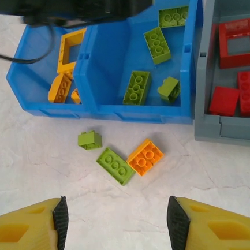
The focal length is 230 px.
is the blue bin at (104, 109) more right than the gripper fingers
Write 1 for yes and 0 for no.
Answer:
0
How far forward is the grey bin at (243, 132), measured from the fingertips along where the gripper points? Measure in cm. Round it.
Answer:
17 cm forward.
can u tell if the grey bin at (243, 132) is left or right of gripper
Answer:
Right, that's it.
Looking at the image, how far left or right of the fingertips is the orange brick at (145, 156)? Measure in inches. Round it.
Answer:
Probably 2 in to the right.
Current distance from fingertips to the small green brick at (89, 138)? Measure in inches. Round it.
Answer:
About 11 in from the small green brick at (89, 138).
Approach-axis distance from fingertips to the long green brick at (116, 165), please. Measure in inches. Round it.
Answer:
Roughly 9 in.
